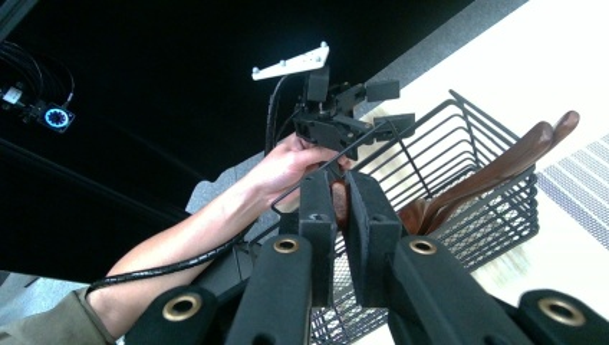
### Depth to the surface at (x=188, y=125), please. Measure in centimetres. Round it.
117 cm.

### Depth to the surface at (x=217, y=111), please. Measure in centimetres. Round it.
115 cm.

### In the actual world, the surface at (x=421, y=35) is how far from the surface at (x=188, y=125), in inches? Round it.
35 in.

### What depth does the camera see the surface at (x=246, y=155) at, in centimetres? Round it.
135 cm.

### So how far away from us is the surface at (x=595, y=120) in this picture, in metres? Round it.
0.29 m.

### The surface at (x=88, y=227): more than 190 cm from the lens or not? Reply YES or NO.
NO.

